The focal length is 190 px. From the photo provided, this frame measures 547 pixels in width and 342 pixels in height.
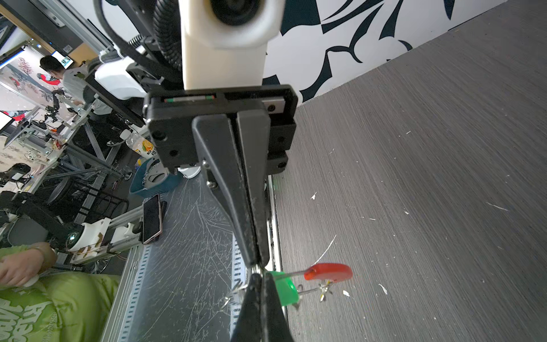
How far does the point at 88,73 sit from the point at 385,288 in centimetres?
66.8

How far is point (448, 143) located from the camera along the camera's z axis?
1.234 feet

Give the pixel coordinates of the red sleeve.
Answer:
[328,272]

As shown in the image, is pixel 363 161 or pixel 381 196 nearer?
pixel 381 196

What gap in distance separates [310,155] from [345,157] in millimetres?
91

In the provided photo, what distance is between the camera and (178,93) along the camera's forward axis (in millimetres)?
123

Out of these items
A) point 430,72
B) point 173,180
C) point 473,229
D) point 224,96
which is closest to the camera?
point 224,96

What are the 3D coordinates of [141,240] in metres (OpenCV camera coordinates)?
(-0.409, 0.216, 0.659)

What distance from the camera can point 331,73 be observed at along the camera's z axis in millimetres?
639

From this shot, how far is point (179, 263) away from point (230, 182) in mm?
557

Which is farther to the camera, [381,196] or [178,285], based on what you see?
[178,285]

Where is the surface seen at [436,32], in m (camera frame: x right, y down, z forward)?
(0.517, -0.386, 0.564)

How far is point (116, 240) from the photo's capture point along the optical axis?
76.3cm

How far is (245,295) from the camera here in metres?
0.076

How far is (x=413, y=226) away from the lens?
0.340 metres

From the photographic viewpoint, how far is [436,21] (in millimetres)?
543

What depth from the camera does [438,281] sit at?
0.962 ft

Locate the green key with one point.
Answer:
(284,288)

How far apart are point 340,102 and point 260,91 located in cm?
50.6
